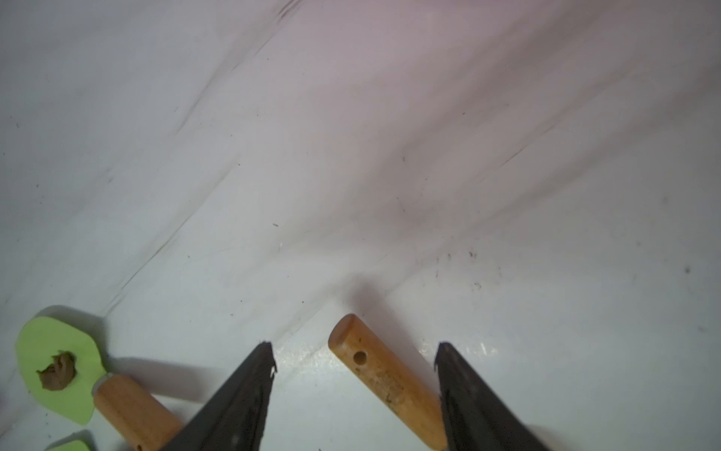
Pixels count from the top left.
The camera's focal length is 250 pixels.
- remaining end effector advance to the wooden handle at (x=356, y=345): 0.03 m
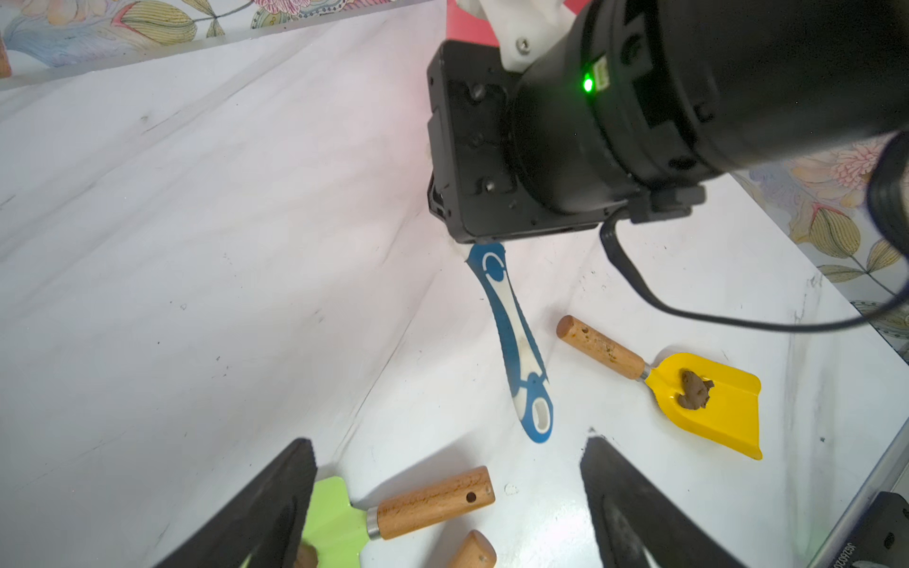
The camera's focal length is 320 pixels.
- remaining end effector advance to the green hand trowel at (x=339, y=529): 0.06 m
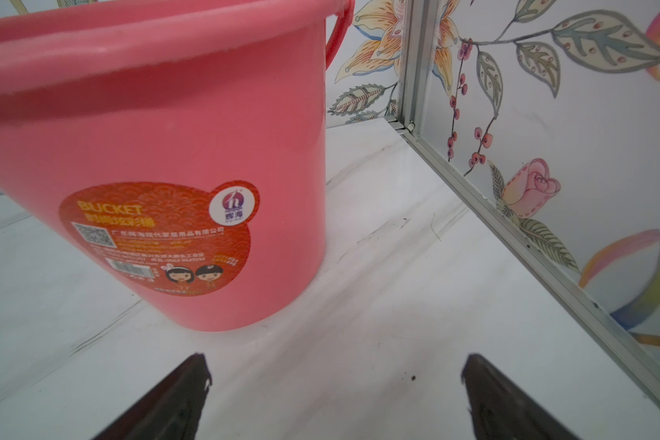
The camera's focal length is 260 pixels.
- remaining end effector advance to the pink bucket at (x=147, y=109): 0.03 m
